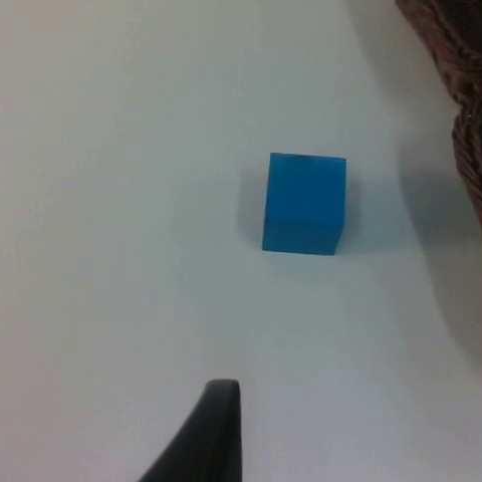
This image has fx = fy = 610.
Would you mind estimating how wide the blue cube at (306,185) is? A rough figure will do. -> about 49 mm
